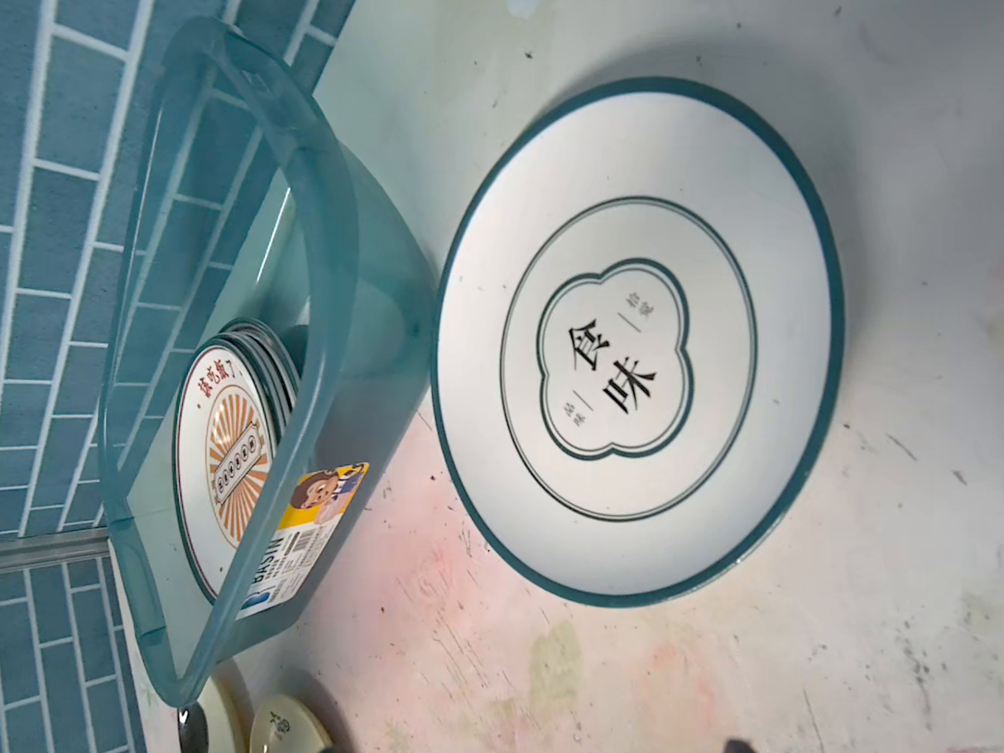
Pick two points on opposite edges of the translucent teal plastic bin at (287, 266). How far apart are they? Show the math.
Physical span ≈ 30.5 cm
Opposite edges: (220, 659), (309, 96)
Span in the image = √((309 - 220)² + (659 - 96)²) = 570 px
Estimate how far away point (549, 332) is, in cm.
25.4
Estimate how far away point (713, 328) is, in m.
0.203
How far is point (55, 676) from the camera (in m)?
0.752
